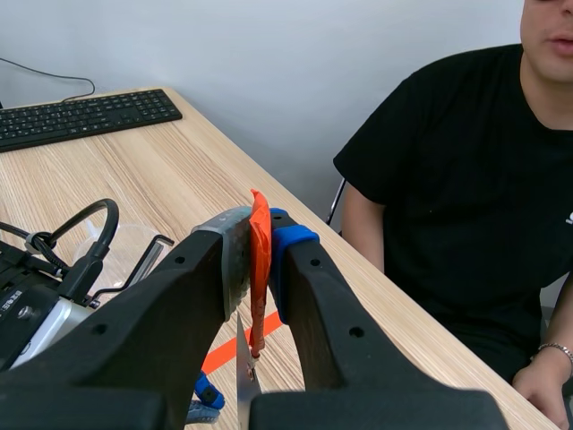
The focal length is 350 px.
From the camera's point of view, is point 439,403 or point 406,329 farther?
point 406,329

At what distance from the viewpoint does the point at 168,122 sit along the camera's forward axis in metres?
0.736

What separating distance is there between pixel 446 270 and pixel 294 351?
1.140ft

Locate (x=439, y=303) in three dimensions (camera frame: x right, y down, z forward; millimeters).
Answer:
(271, 166, 643)

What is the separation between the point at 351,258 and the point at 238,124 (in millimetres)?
523

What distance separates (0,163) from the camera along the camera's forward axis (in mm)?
561

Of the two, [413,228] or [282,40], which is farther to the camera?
[282,40]

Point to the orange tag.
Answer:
(260, 236)

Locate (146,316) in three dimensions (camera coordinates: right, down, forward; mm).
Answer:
(-28, 20, 68)

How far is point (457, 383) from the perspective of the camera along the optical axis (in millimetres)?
421

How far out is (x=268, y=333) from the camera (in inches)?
16.95

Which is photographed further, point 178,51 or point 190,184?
point 178,51

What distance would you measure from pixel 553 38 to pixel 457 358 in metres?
0.397

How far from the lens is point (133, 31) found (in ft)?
2.506

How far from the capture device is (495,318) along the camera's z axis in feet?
2.093

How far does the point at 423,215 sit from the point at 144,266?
1.685 ft

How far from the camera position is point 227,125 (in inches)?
35.81

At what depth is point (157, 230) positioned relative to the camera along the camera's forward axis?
1.703ft
